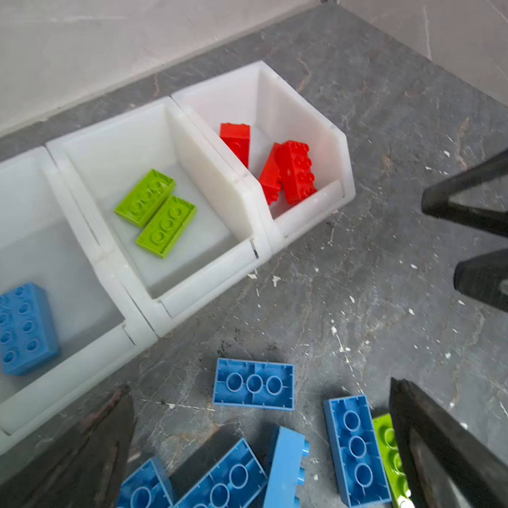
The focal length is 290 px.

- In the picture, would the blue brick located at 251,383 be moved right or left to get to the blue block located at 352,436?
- Right
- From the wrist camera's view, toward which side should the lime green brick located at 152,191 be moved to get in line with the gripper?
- Right
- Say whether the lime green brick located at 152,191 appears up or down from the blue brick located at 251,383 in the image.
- Up
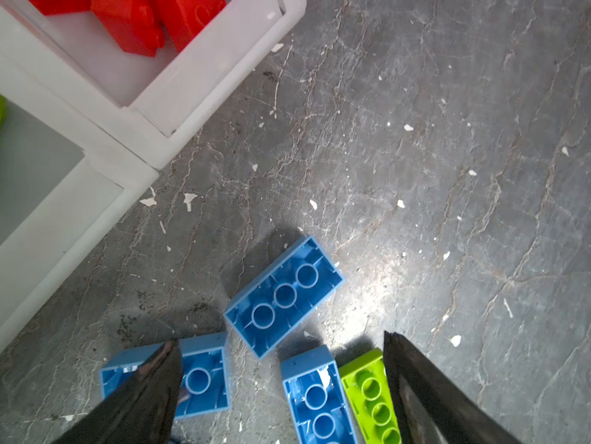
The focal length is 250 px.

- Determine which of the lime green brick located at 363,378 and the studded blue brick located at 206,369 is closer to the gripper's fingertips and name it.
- The studded blue brick
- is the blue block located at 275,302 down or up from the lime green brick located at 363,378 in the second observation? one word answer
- Up
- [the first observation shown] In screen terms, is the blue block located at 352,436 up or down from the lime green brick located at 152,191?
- Down
